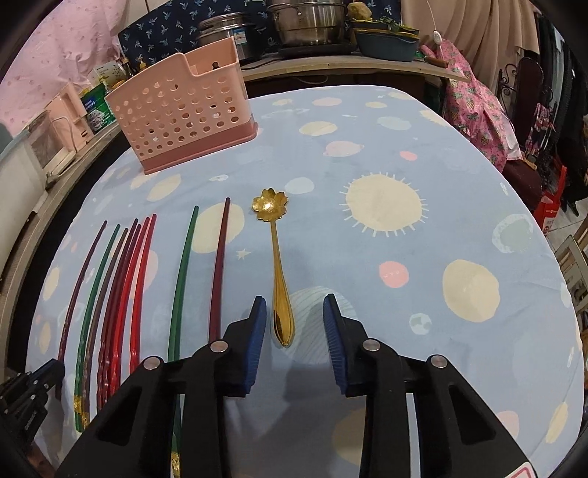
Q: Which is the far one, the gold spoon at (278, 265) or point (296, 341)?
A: gold spoon at (278, 265)
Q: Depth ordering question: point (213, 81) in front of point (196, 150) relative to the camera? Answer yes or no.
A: Yes
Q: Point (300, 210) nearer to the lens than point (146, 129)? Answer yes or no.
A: Yes
